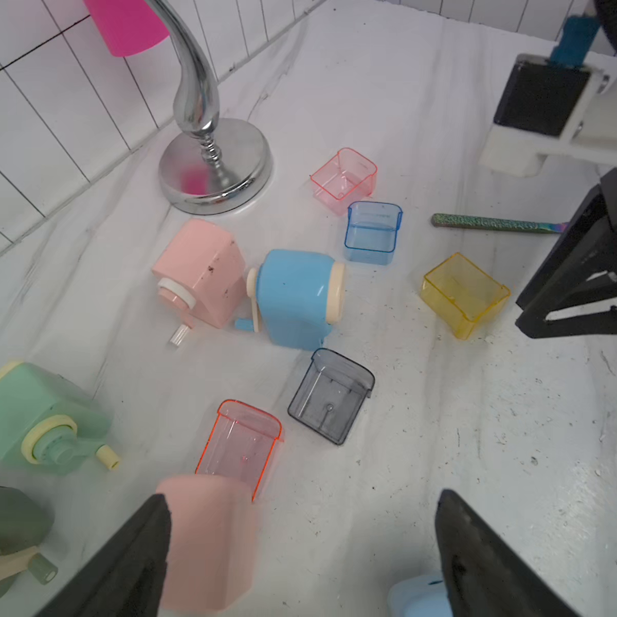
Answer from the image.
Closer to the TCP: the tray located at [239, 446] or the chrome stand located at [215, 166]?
The tray.
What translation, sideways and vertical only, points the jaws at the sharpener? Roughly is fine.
Left by 0.05 metres / down by 0.11 metres.
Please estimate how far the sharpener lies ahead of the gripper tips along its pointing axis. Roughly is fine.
0.06 metres.
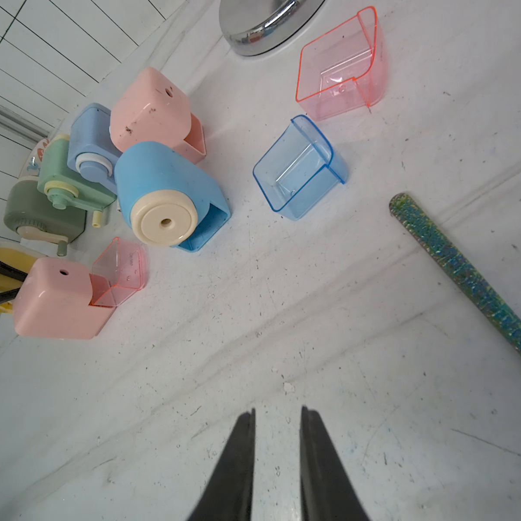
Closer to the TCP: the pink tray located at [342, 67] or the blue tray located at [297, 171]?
The blue tray.
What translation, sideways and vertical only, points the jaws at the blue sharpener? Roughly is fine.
Left by 0.08 metres / up by 0.03 metres.
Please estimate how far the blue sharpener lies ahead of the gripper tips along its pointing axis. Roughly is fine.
0.14 metres.
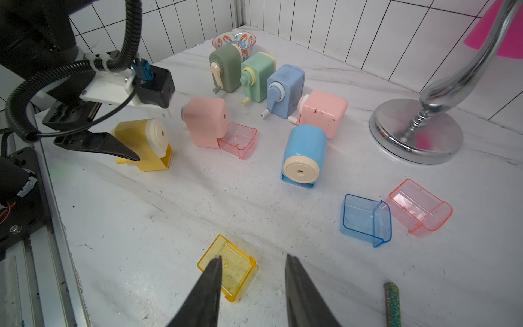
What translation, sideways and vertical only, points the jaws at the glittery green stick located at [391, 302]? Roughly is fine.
Right by 0.16 metres / down by 0.14 metres.
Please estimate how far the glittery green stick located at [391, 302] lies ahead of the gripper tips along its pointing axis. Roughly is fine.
0.06 metres.
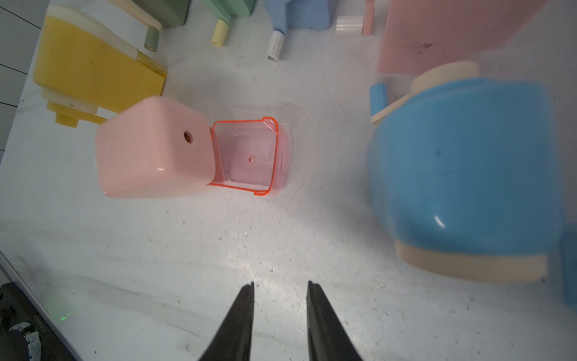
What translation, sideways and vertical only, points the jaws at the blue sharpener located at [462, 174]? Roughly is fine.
Right by 0.06 metres / up by 0.06 metres.
